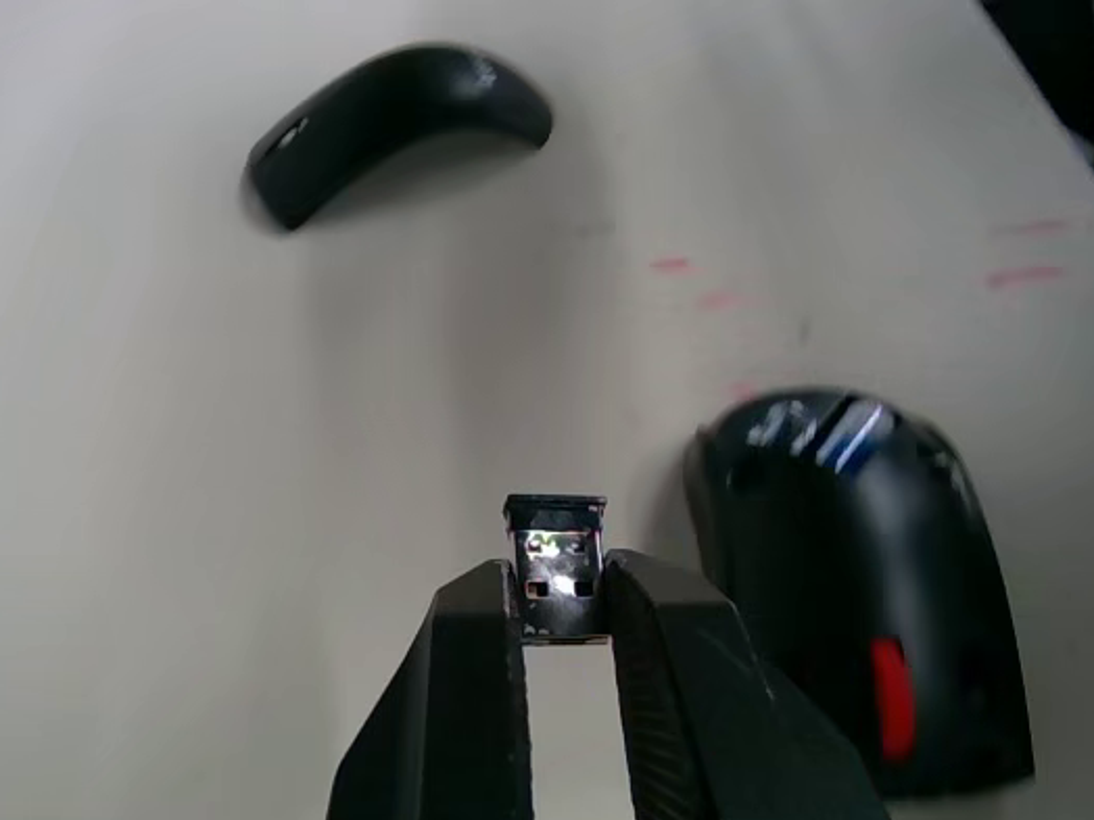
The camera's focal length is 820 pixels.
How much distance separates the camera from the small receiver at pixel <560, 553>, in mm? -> 102 millimeters
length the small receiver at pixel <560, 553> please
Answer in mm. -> 18 millimeters
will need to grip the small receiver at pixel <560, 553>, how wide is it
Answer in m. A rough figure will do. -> 0.01 meters
